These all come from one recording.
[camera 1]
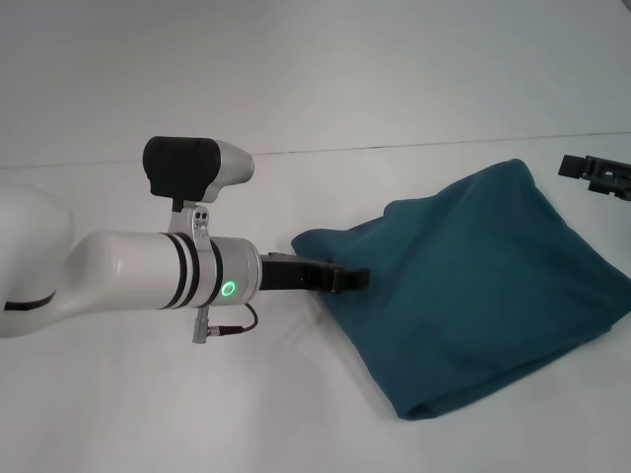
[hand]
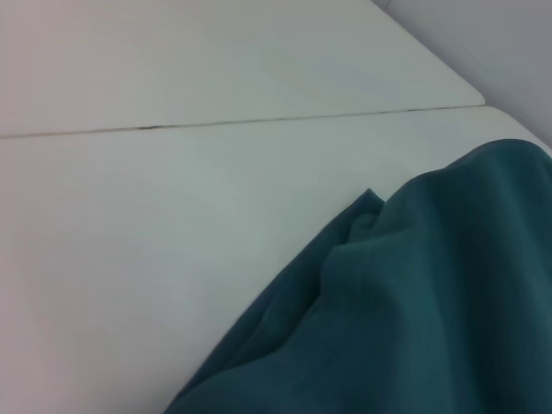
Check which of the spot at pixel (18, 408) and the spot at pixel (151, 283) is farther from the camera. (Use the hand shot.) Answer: The spot at pixel (151, 283).
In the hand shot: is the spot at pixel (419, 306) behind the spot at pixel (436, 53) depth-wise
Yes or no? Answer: No.
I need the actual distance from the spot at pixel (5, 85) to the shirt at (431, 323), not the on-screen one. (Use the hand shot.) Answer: Around 25.3 cm.
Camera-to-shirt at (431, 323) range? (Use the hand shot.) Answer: Around 24.6 cm.
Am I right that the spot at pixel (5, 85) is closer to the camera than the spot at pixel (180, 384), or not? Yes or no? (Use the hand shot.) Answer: No.
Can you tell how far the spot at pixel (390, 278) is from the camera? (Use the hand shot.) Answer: Around 25.4 cm.
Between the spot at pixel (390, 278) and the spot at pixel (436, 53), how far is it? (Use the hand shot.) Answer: Around 55.3 cm.
